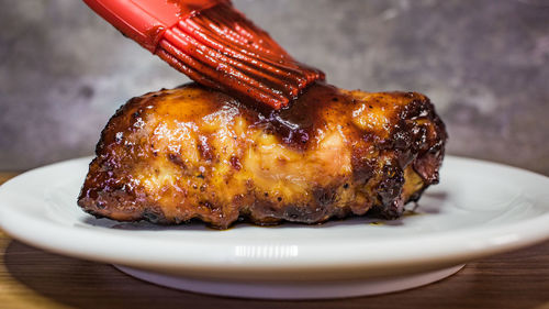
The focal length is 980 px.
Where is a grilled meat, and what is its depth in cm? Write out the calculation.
Pixel: (262, 158)
Edges: (91, 168), (444, 145)
Size in pixels = √((444 − 91)² + (168 − 145)²) = 354 px
True size ≈ 13.5 cm
Distance = focal length × true size ÷ size in pixels = 980 × 13.5 ÷ 354 = 37.4 cm
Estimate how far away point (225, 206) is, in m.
0.373
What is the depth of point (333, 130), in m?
0.375
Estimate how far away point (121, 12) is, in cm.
39.3
